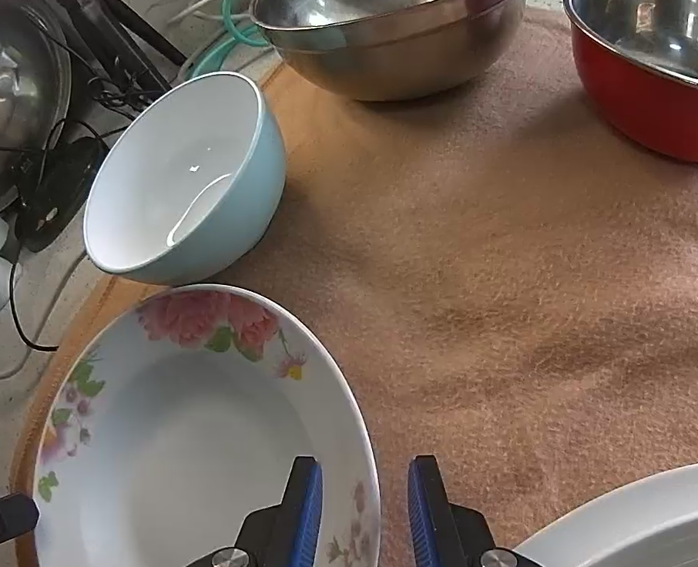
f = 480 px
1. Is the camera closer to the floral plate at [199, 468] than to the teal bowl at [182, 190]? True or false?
true
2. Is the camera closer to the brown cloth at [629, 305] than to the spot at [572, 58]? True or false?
true
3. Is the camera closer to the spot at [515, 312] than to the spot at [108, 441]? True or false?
true
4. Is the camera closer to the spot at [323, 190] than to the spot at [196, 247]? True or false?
false
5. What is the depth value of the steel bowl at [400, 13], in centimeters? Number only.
16.7
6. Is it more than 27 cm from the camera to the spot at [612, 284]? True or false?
false
